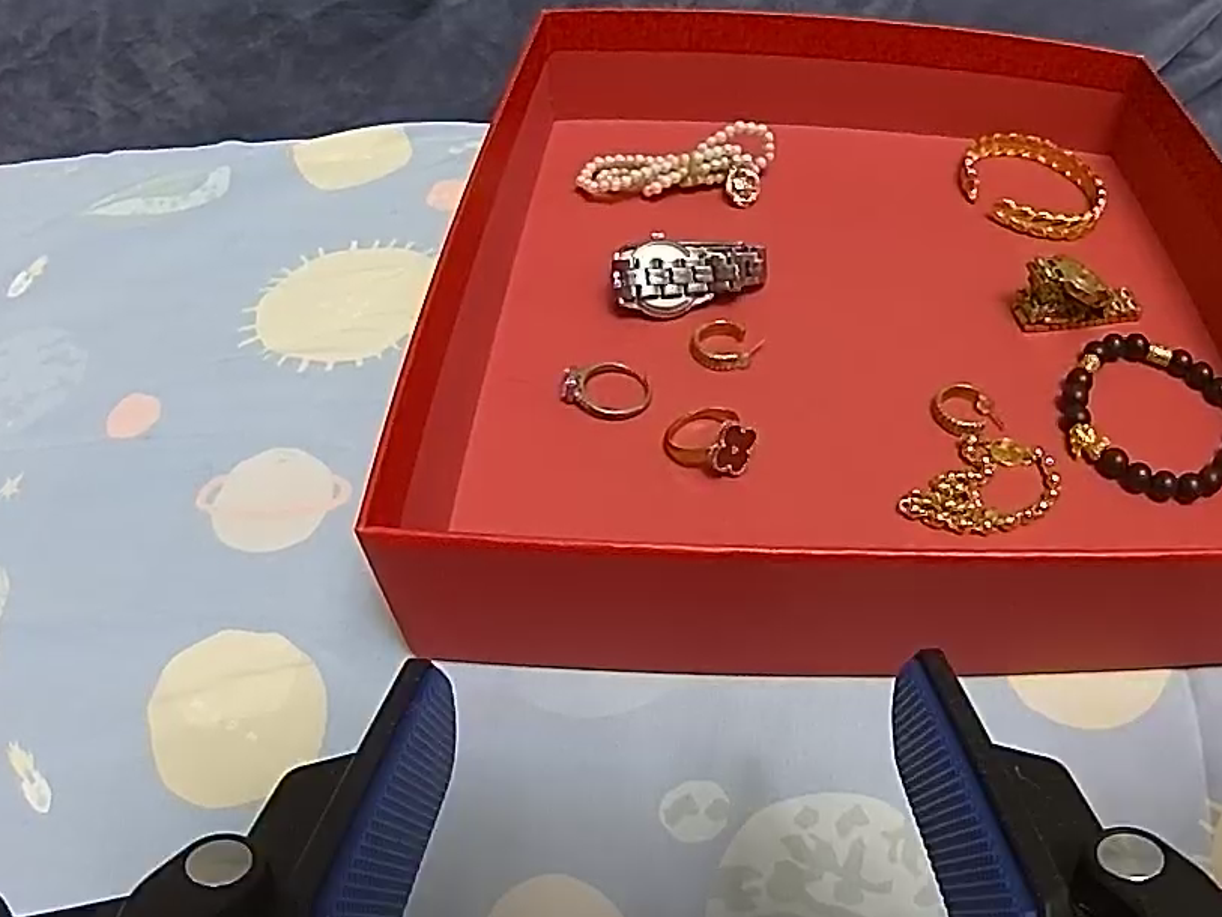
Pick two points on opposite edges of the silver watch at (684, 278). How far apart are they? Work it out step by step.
Physical span ≈ 4.6 cm
Endpoints: (610, 271), (759, 286)
Span in pixels = √((759 - 610)² + (286 - 271)²) = 150 px
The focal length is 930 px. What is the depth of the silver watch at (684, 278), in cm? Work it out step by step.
Depth = focal length × physical span / span in pixels = 930 × 4.6 / 150 = 28.5 cm
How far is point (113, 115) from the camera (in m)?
0.743
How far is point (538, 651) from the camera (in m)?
0.195
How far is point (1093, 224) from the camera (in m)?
0.313
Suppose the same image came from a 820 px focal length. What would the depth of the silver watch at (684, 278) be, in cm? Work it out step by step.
Depth = focal length × physical span / span in pixels = 820 × 4.6 / 150 = 25.1 cm
